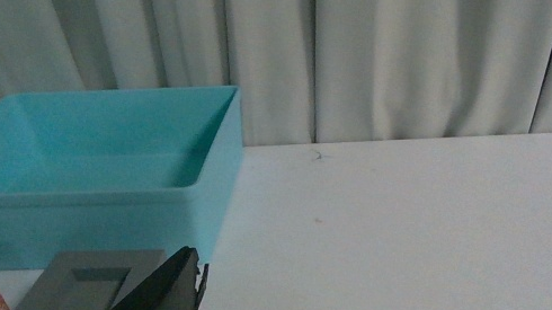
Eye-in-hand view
How far forward, along the gripper's axis, is the slotted cube at <71, 307> from the tips of the jaws? Answer in a sentence.
Answer:
The fingertips would draw level with the slotted cube at <71, 307> after a forward move of 0.153 m.
sideways + vertical offset from gripper axis to the slotted cube at <71, 307>
Answer in a sentence.
Answer:
You point straight at the slotted cube at <71, 307> after moving 0.199 m left and 0.200 m down.
